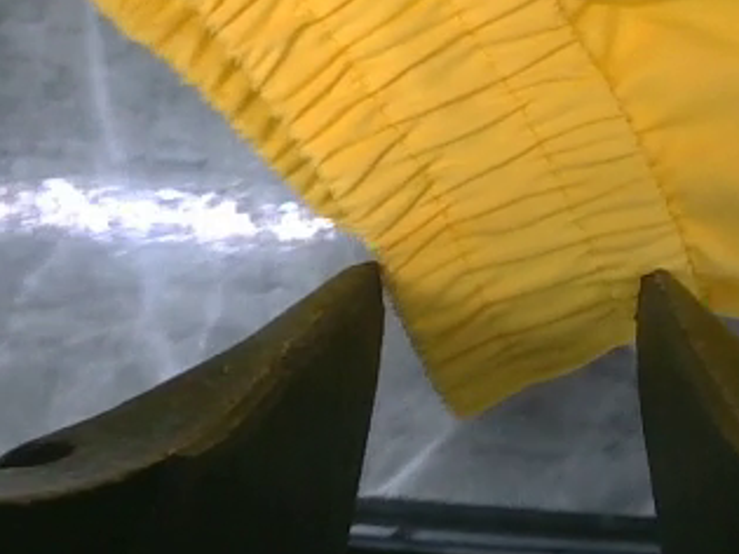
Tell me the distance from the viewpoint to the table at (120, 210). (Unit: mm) 188
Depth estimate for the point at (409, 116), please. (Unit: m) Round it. 0.15
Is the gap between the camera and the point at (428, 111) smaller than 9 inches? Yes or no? yes
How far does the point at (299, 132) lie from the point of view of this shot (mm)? 153
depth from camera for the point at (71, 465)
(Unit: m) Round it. 0.08
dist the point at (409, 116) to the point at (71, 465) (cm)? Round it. 9
